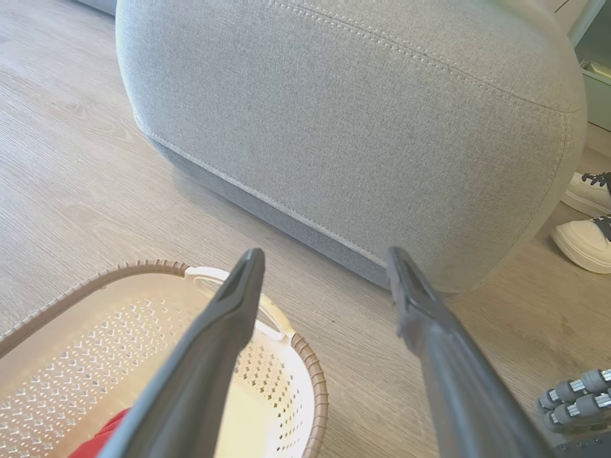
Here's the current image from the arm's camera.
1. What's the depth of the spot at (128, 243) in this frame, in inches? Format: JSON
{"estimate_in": 19.1}
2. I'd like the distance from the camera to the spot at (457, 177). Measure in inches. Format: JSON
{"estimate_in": 10.5}
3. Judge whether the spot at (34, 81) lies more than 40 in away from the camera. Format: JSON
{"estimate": false}
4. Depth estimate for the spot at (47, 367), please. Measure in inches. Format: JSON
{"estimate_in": 10.7}
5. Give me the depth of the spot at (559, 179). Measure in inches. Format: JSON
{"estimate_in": 10.2}
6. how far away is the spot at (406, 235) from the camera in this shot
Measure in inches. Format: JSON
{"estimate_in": 13.0}
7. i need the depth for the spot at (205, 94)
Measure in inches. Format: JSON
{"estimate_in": 14.6}
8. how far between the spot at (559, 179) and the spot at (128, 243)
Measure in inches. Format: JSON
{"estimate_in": 21.4}
